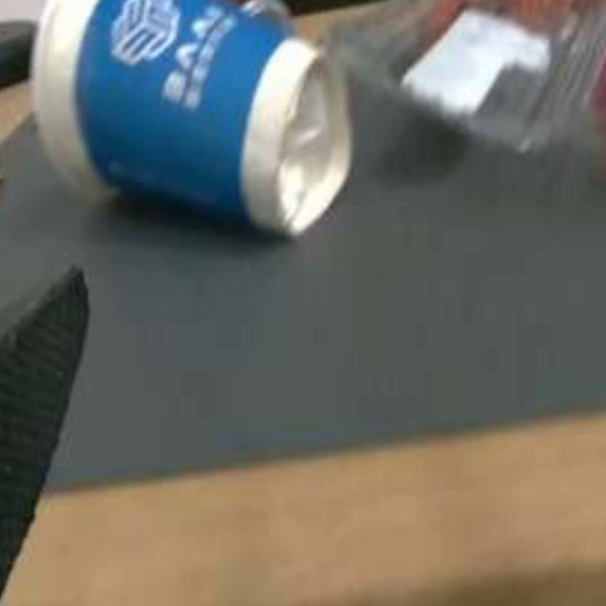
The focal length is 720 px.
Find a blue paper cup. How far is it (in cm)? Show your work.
Position in the image: (175, 95)
Opposite edges: (36, 46), (347, 115)
Size in pixels = sqrt((347 - 36)**2 + (115 - 46)**2) = 319 px
Actual size ~ 13.0 cm
Depth = focal length * actual size / size in pixels = 720 * 13.0 / 319 = 29.3 cm
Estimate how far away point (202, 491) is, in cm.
18.0
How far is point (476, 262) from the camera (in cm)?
25.3
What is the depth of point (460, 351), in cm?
21.2
